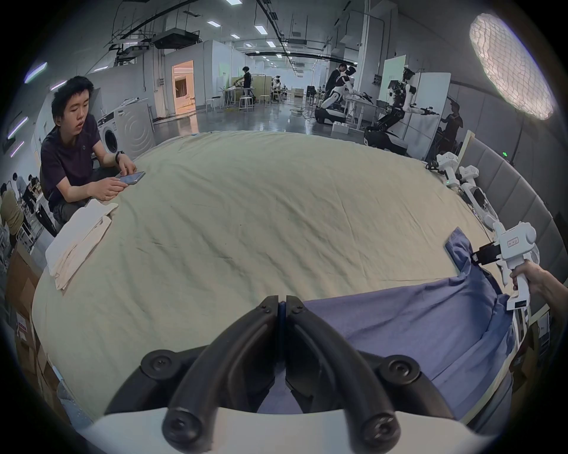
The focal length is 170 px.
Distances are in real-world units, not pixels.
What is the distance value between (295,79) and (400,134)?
4576 mm

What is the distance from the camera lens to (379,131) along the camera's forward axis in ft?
6.41

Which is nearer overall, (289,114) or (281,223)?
(281,223)

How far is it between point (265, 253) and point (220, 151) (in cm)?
47.9

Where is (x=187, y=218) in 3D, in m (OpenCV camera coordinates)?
(-0.195, -0.017, 0.299)

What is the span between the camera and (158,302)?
7.11 inches

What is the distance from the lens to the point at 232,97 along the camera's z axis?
4612 mm

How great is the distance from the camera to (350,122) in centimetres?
339.7

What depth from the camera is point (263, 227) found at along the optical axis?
29.7cm

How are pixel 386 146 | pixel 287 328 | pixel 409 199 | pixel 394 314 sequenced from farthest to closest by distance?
pixel 386 146
pixel 409 199
pixel 394 314
pixel 287 328

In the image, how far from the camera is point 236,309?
0.19 m

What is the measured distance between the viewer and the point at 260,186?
389 mm

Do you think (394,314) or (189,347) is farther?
(394,314)

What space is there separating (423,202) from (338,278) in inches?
17.79

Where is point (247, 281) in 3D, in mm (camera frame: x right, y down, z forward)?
(-52, 76, 224)

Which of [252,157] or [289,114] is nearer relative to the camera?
[252,157]

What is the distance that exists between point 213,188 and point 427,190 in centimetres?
74.7

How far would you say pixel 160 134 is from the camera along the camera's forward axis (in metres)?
2.89

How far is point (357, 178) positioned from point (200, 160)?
509 mm

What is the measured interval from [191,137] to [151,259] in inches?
29.82

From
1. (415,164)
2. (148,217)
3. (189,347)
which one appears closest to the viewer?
(189,347)

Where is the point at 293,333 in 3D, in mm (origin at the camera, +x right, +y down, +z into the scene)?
(5, 56, 77)

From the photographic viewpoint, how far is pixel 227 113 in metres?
3.89
